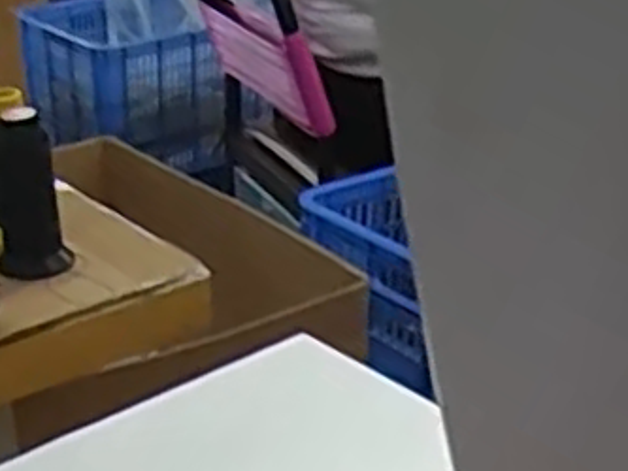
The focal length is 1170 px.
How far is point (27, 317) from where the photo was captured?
80.4 centimetres

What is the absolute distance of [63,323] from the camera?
81.4 centimetres

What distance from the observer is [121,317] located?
2.781 feet

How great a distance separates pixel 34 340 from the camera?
800mm

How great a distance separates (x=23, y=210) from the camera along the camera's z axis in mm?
857
